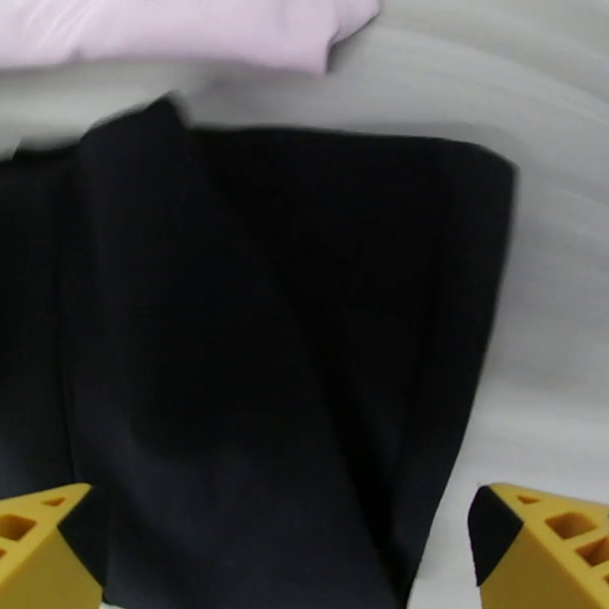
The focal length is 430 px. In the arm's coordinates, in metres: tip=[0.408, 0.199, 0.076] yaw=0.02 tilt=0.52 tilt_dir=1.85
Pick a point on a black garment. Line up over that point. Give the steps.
Black garment: at (229, 332)
Spot straight below the gripper: (326, 452)
Offset right in the picture ~ -0.032 m
Offset up in the picture ~ 0.044 m
Picture right, in the arm's axes = (cos(yaw), sin(yaw)) = (cos(0.02), sin(0.02)) = (1.000, 0.020)
Picture up, in the arm's axes = (-sin(yaw), cos(yaw)) = (-0.020, 1.000)
Move = offset right * picture right + offset up * picture up = -0.032 * (1.000, 0.020) + 0.044 * (-0.020, 1.000) = (-0.033, 0.043) m
New position = tip + move = (0.408, 0.199) + (-0.033, 0.043) = (0.375, 0.242) m
Distance to move = sqrt((-0.033)**2 + 0.043**2) = 0.054 m
Lined up before moving (within 0.02 m)? 0.054 >= 0.02, so no
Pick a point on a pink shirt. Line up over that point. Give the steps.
Pink shirt: at (159, 31)
Spot straight below the gripper: (326, 452)
Offset right in the picture ~ -0.066 m
Offset up in the picture ~ 0.170 m
Picture right, in the arm's axes = (cos(yaw), sin(yaw)) = (cos(0.02), sin(0.02)) = (1.000, 0.020)
Picture up, in the arm's axes = (-sin(yaw), cos(yaw)) = (-0.020, 1.000)
Move = offset right * picture right + offset up * picture up = -0.066 * (1.000, 0.020) + 0.170 * (-0.020, 1.000) = (-0.069, 0.169) m
New position = tip + move = (0.408, 0.199) + (-0.069, 0.169) = (0.339, 0.368) m
Distance to move = sqrt((-0.069)**2 + 0.169**2) = 0.183 m
Lined up before moving (within 0.02 m)? 0.183 >= 0.02, so no
